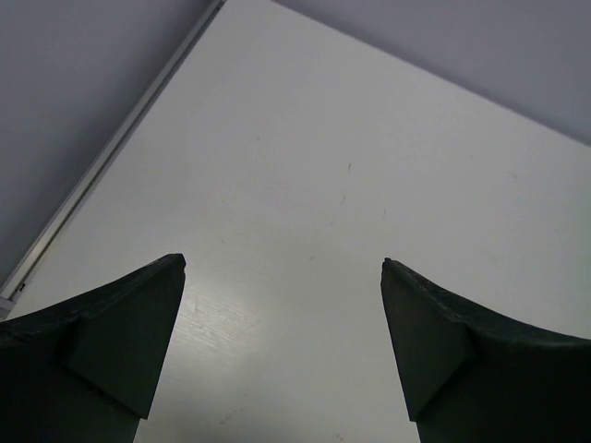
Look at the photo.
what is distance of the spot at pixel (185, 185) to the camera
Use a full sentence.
The camera is separated from the spot at pixel (185, 185) by 47.8 cm.
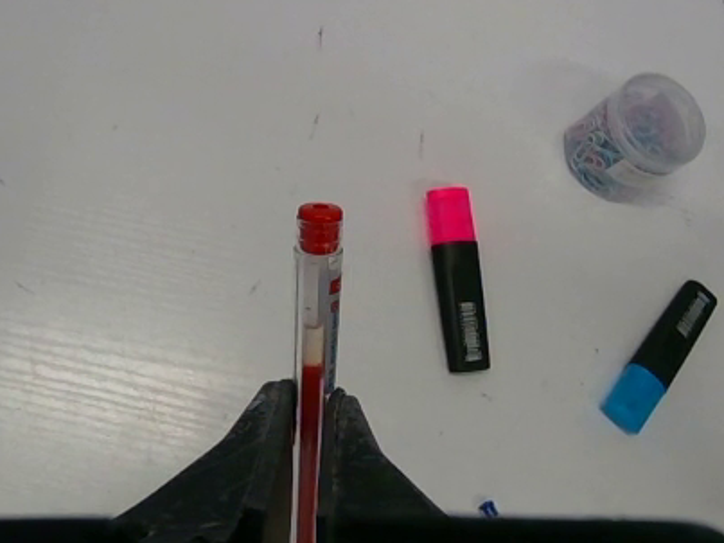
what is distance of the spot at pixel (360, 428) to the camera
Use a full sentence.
The camera is separated from the spot at pixel (360, 428) by 11.5 cm.
